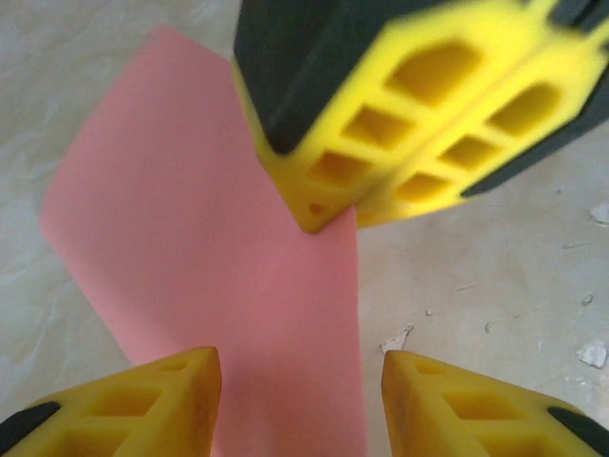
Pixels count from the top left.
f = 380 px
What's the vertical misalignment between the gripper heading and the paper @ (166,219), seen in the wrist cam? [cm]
1.5 centimeters up

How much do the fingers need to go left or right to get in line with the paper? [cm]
5.0 centimeters to the left

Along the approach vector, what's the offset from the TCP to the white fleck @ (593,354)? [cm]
1.1 centimeters

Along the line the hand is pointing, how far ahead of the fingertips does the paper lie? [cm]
5.7 centimeters

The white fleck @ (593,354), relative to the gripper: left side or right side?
right

